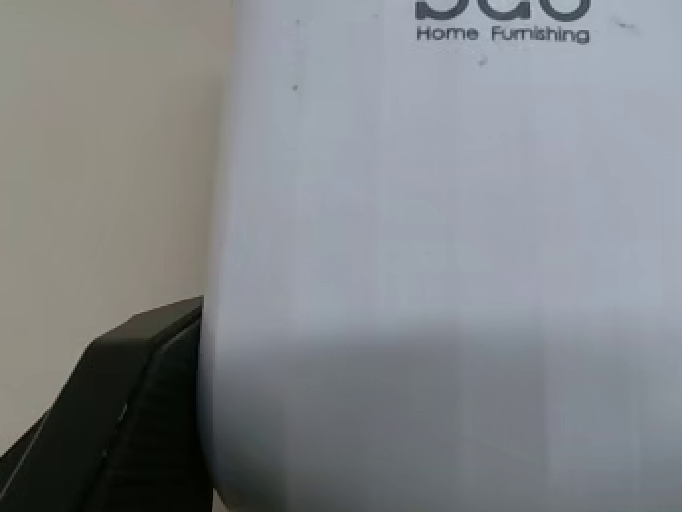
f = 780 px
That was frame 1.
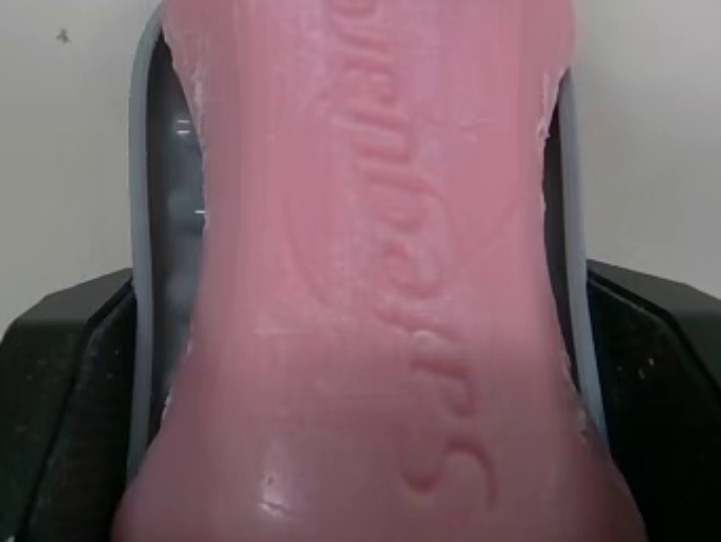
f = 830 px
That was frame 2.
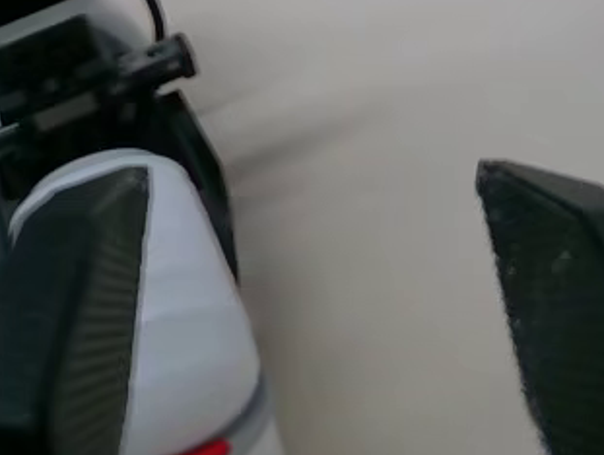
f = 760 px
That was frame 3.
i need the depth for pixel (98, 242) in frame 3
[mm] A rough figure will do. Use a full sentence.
The camera sees pixel (98, 242) in frame 3 at a depth of 77mm.
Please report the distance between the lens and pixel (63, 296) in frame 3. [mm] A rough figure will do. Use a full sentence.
The estimated depth of pixel (63, 296) in frame 3 from the camera is 68mm.
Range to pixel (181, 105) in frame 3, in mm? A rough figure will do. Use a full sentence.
The distance between the lens and pixel (181, 105) in frame 3 is 233mm.
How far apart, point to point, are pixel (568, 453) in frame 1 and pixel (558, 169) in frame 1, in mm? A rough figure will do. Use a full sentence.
The segment joining pixel (568, 453) in frame 1 and pixel (558, 169) in frame 1 has a length of 29mm.
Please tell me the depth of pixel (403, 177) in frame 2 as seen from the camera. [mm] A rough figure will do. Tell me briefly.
From the lens, pixel (403, 177) in frame 2 is about 76mm away.
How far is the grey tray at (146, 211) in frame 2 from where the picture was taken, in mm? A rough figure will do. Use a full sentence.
The distance from the camera to the grey tray at (146, 211) in frame 2 comes out to 88mm.
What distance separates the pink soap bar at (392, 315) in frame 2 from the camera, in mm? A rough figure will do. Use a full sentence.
Relative to the camera, the pink soap bar at (392, 315) in frame 2 sits at a depth of 71mm.
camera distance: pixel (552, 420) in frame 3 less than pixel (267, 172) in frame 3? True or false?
true
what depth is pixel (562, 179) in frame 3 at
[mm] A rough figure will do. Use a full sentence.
In camera coordinates, pixel (562, 179) in frame 3 has a depth of 91mm.
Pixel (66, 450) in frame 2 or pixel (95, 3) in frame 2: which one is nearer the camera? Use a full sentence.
Of pixel (66, 450) in frame 2 and pixel (95, 3) in frame 2, the lower depth value goes to pixel (66, 450) in frame 2.
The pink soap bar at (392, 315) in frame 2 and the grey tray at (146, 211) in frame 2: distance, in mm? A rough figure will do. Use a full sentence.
A straight line from the pink soap bar at (392, 315) in frame 2 to the grey tray at (146, 211) in frame 2 would be 33mm long.
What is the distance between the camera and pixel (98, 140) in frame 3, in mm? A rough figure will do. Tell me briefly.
The camera depth at pixel (98, 140) in frame 3 is 226mm.
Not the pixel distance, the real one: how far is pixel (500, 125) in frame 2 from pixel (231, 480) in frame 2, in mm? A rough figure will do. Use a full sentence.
The 3D distance between pixel (500, 125) in frame 2 and pixel (231, 480) in frame 2 comes to 42mm.
